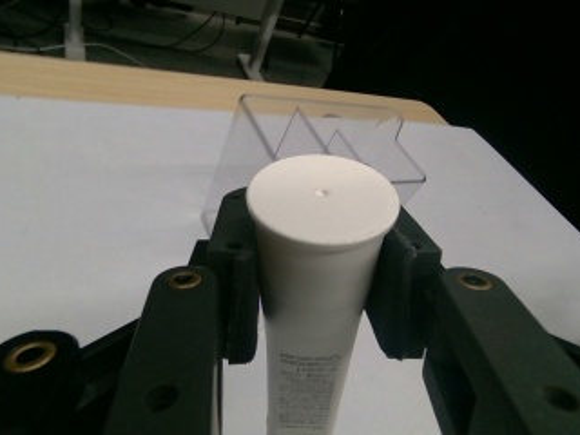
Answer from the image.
Input: So is the spot at (457, 347) further from the camera than 2 inches, would you say?
Output: yes
Input: Depth-wise, how much farther is the spot at (405, 412) than the white tube located at (318, 272)? [inches]
Output: 6.5 inches
Input: What's the distance to the spot at (84, 301) from the camera position? [inches]
Output: 8.5 inches
Input: Give an estimate of the distance between the spot at (84, 301) and the white tube located at (318, 272). [inches]
Output: 7.2 inches
Input: What distance is there between the spot at (405, 412) and the spot at (287, 401)? [inches]
Output: 6.5 inches
Input: What is the depth value of the spot at (46, 263)? [inches]
Output: 8.7 inches
